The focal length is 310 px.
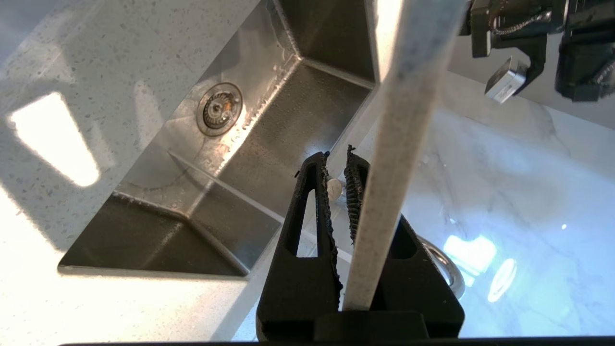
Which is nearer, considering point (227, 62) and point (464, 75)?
point (227, 62)

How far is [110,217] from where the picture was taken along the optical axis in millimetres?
445

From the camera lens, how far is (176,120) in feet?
1.85

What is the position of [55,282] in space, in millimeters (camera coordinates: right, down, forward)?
(-218, 94, 266)

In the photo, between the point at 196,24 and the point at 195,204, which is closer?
the point at 196,24

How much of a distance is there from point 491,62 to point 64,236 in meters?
0.85

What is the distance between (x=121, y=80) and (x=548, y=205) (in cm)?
78.5

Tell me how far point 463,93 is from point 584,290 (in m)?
0.49

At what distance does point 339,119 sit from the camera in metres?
0.71

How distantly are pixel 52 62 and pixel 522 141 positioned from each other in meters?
0.83

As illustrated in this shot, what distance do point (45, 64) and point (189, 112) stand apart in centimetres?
39.0

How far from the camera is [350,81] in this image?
2.424 feet

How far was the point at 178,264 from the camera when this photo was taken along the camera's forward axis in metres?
0.46

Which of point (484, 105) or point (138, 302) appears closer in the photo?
point (138, 302)

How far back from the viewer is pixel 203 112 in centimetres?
60.7

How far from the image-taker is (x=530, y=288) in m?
0.60

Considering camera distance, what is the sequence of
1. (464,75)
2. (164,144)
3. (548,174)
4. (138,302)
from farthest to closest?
(464,75) > (548,174) > (164,144) > (138,302)

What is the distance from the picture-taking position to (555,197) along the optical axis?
25.55 inches

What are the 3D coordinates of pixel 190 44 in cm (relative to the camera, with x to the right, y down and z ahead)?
(-10.2, -11.3, 27.0)

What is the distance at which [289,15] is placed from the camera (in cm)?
65.0

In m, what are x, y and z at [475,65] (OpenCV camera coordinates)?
(0.418, -0.269, 0.762)

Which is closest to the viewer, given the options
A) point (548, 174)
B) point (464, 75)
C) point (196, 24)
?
point (196, 24)

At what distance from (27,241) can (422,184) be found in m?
0.69
